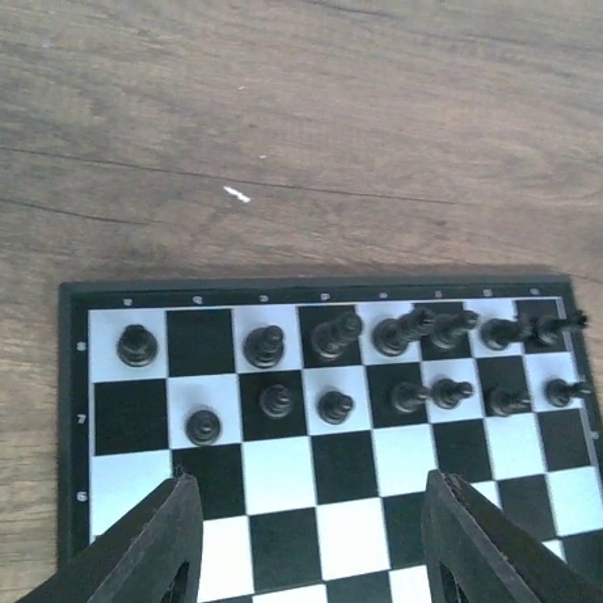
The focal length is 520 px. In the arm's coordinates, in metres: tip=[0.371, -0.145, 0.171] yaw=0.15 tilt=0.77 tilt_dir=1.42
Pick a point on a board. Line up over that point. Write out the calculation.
Board: at (312, 501)
Spot straight below the gripper: (228, 487)
Gap right in the image ≈ 0.038 m
Gap up in the image ≈ -0.007 m
Image right, in the arm's axes = (cos(yaw), sin(yaw)) = (cos(0.15), sin(0.15)) = (0.989, 0.149)
Image up, in the arm's axes = (-sin(yaw), cos(yaw)) = (-0.149, 0.989)
Move = gap right · image right + gap up · image up = 0.038 · (0.989, 0.149) + (-0.007) · (-0.149, 0.989) = (0.039, -0.001) m
New position = tip + move = (0.371, -0.145) + (0.039, -0.001) = (0.410, -0.146) m
Distance to move = √(0.039² + (-0.001)²) = 0.039 m
Lined up before moving (within 0.02 m)? 0.039 ≥ 0.02, so no
